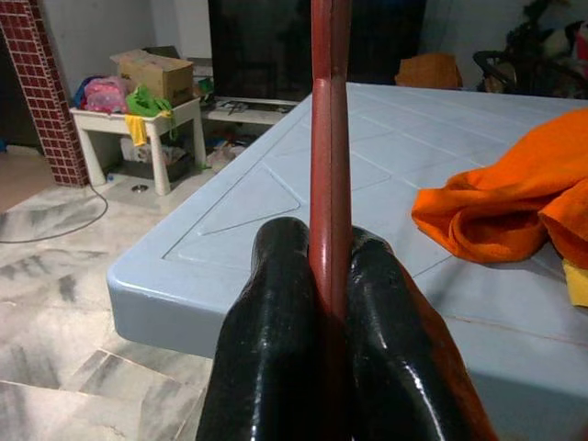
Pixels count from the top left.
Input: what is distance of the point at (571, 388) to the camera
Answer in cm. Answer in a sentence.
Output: The point at (571, 388) appears at a camera distance of 16.6 cm.
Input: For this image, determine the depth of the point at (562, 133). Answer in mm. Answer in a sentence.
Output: In camera coordinates, the point at (562, 133) has a depth of 280 mm.
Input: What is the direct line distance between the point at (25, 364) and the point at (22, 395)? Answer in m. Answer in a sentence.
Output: Between the point at (25, 364) and the point at (22, 395), the distance is 0.101 m.
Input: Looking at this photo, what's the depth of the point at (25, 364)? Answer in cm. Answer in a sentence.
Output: The distance from the camera to the point at (25, 364) is 100.8 cm.
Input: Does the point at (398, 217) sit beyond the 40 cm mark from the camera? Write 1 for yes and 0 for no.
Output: 0
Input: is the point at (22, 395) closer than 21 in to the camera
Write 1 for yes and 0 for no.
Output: 0
